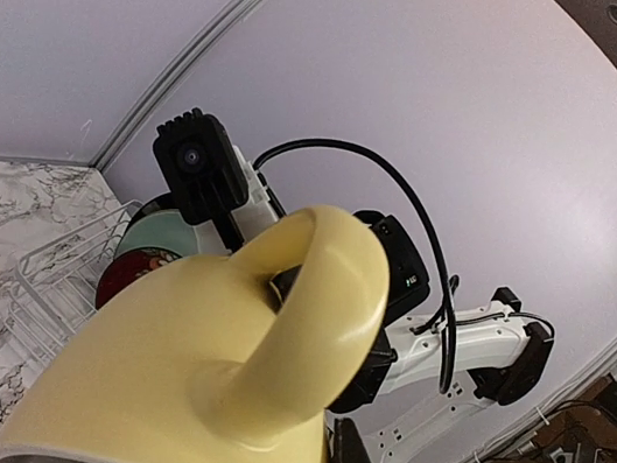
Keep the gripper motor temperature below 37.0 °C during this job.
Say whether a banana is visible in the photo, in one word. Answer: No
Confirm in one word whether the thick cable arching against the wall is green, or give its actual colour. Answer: Black
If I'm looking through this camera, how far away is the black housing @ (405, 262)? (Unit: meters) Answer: 0.252 m
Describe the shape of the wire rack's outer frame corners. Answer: The visible corners of the wire rack's frame are rounded.
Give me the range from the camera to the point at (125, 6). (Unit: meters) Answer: 0.516 m
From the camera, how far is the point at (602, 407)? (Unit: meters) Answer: 0.609 m
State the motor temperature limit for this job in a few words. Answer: Below 37.0 °C
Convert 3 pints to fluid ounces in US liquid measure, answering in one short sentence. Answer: Three US liquid pints equal 48 US fluid ounces.
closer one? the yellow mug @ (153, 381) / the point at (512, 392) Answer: the yellow mug @ (153, 381)
